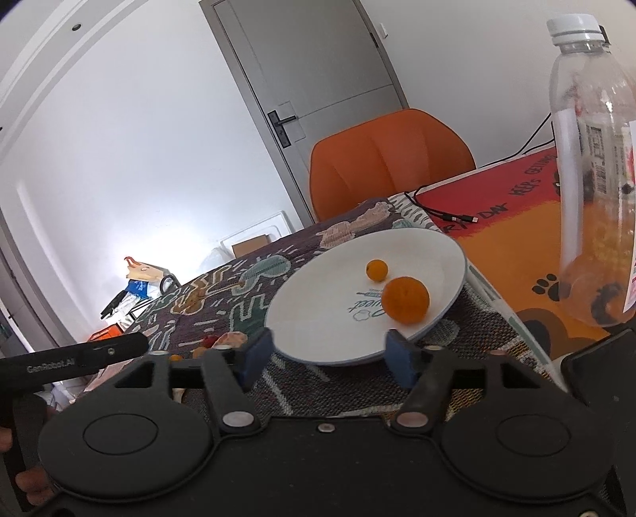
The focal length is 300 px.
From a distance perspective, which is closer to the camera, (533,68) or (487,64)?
(533,68)

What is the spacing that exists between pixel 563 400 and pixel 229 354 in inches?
3.96

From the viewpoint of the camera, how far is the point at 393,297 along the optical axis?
24.5cm

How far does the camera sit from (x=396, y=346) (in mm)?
102

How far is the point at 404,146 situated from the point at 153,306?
31.88 inches

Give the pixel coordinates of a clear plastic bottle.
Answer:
(592, 167)

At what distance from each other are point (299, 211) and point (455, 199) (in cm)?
143.7

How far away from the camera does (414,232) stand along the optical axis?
0.332 m

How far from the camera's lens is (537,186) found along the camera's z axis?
0.392 meters

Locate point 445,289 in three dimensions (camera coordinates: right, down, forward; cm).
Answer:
(10.4, 2.3, 24.3)

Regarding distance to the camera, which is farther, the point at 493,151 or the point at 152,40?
the point at 152,40

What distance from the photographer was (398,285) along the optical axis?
24.6cm

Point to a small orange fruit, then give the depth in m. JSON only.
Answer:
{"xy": [377, 271], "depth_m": 0.327}

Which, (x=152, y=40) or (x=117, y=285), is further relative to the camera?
(x=117, y=285)

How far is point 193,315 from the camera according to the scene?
1.556 ft

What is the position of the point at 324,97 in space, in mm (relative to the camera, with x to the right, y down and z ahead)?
(-12, -974, 1558)

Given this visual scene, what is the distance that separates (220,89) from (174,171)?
59.6 cm

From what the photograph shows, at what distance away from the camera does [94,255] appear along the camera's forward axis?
1845 millimetres

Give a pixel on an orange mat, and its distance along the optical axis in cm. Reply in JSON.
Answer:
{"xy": [517, 247], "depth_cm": 29.5}

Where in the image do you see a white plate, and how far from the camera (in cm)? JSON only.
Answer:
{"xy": [318, 290], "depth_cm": 34.8}

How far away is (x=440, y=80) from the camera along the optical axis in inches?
42.25
